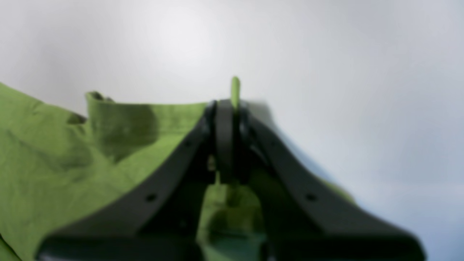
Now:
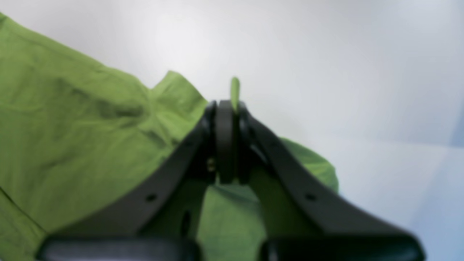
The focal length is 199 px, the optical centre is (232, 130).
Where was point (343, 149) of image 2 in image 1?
[367, 195]
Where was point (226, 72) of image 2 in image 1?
[187, 99]
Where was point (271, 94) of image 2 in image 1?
hidden
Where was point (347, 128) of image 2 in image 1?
[372, 164]
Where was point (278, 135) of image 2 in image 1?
hidden
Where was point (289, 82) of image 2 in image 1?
[275, 103]
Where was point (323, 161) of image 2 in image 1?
hidden
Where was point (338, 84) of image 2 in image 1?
[352, 97]
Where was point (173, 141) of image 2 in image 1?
hidden
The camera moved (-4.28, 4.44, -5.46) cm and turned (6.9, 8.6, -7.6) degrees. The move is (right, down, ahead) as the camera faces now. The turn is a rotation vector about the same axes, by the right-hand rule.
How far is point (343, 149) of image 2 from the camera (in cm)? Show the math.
Match in image 1: (367, 195)
Lens distortion: small
With the camera's turn undone = (367, 195) rotated by (-6.9, -8.6, 7.6) degrees = (322, 231)
Shift in y = 231 − 149 = 82 px
Pixels from centre = 231 − 130 = 101 px
Depth = (focal length × move down − pixels from centre × move ahead) ÷ shift = (199 × 4.44 − 101 × (-5.46)) ÷ 82 = (883.56 − (-551.46)) ÷ 82 = 1435.02 ÷ 82 = 17.5 cm
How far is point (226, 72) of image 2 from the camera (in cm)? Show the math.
Match in image 1: (187, 99)
Lens distortion: small
With the camera's turn undone = (187, 99) rotated by (-6.9, -8.6, 7.6) degrees = (158, 114)
Shift in x = 158 − 226 = -68 px
Pixels from centre = 158 − 232 = -74 px
Depth = (focal length × move right − pixels from centre × move ahead) ÷ shift = (199 × (-4.28) − (-74) × (-5.46)) ÷ (-68) = (-851.72 − 404.04) ÷ (-68) = -1255.76 ÷ (-68) = 18.5 cm
